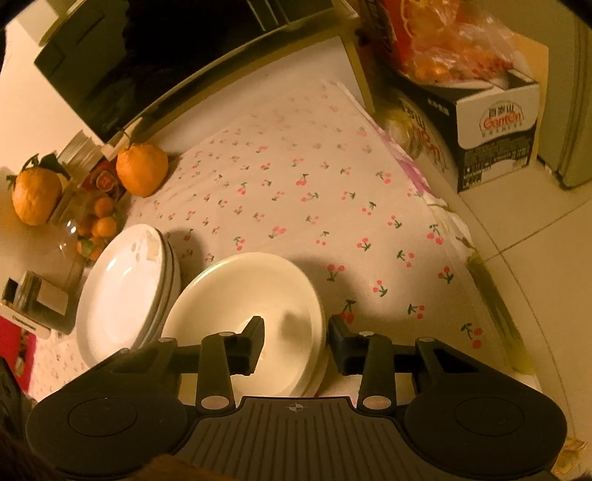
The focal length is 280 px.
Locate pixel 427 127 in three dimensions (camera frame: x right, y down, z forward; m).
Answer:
(0.283, -0.277, 0.508)

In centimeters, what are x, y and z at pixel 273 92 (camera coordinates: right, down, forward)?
(-4.1, -27.9, 41.6)

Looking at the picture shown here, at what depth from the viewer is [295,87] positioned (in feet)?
1.360

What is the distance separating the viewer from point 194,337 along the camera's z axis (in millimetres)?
168

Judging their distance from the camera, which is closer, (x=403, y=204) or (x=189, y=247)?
(x=403, y=204)

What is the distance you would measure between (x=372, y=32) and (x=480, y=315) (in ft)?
2.194

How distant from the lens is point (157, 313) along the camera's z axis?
0.672 feet

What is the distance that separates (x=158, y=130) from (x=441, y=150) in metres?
0.567

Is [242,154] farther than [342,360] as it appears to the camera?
Yes

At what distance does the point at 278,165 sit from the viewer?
306 mm

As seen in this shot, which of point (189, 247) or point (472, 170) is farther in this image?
point (472, 170)

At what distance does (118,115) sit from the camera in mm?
336

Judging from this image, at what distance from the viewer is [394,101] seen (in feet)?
1.961

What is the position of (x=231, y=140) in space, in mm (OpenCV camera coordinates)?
(-103, -177, 394)

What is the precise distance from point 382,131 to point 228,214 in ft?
0.644

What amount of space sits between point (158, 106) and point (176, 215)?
23.3cm

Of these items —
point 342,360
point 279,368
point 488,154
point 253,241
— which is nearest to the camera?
point 342,360

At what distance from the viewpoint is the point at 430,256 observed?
0.176 m

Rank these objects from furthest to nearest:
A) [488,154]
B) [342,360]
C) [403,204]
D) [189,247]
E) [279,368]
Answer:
[488,154]
[189,247]
[403,204]
[279,368]
[342,360]

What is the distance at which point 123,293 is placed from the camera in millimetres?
283

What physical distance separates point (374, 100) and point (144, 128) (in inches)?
21.18

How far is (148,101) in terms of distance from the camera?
33.6 centimetres

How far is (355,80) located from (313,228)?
0.359 m
